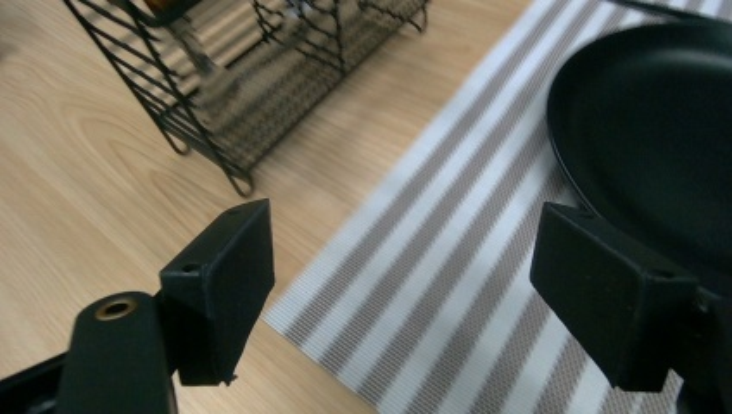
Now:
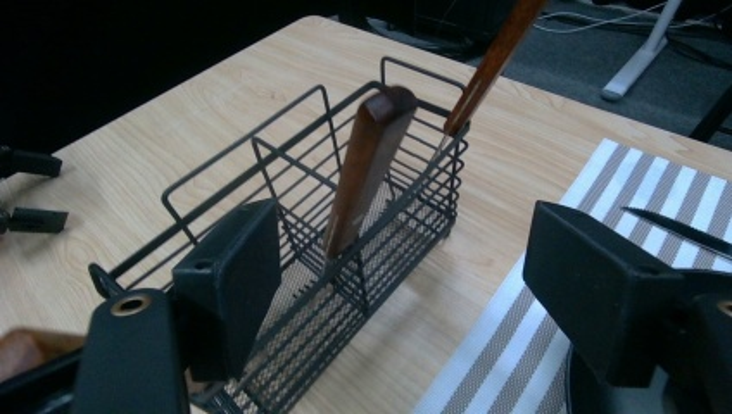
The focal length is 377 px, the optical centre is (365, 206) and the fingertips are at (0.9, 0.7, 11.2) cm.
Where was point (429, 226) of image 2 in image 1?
[397, 15]
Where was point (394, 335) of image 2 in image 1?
[371, 110]
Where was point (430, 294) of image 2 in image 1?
[406, 76]
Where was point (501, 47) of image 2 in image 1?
out of view
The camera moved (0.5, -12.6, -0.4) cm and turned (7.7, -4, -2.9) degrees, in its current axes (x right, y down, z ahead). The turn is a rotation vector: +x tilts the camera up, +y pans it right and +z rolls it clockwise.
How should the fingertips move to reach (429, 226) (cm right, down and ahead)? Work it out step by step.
Match in image 1: (397, 15)
Lens distortion: small
Corrected for the turn = (397, 15) rotated by (-7.7, 4, 2.9) degrees = (429, 76)
Disparity in y = 76 - 226 = -150 px
Pixels from centre = 76 - 206 = -130 px
Depth = (focal length * move down - pixels from centre * move ahead) / disparity = (377 * (-12.6) - (-130) * (-0.4)) / (-150) = (-4750.2 - 52) / (-150) = -4802.2 / (-150) = 32.0 cm
Right of the camera = (x - centre x) * depth / focal length = (429 - 365) * 32.0 / 377 = 5.4 cm
Down from the camera = (y - centre y) * depth / focal length = (226 - 206) * 32.0 / 377 = 1.7 cm
Offset = (right, down, depth) - fingertips = (5.4, 1.7, 32.0) - (0.9, 0.7, 11.2) = (4.5, 1.0, 20.8) cm
Between the fingers? no
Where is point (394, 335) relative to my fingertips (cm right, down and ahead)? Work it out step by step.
Match in image 1: (371, 110)
Lens distortion: small
Corrected for the turn = (371, 110) rotated by (-7.7, 4, 2.9) degrees = (400, 163)
Disparity in y = 163 - 335 = -172 px
Pixels from centre = 163 - 206 = -43 px
Depth = (focal length * move down - pixels from centre * move ahead) / disparity = (377 * (-12.6) - (-43) * (-0.4)) / (-172) = (-4750.2 - 17.2) / (-172) = -4767.4 / (-172) = 27.7 cm
Right of the camera = (x - centre x) * depth / focal length = (394 - 365) * 27.7 / 377 = 2.1 cm
Down from the camera = (y - centre y) * depth / focal length = (335 - 206) * 27.7 / 377 = 9.5 cm
Offset = (right, down, depth) - fingertips = (2.1, 9.5, 27.7) - (0.9, 0.7, 11.2) = (1.2, 8.8, 16.5) cm
Between the fingers? no
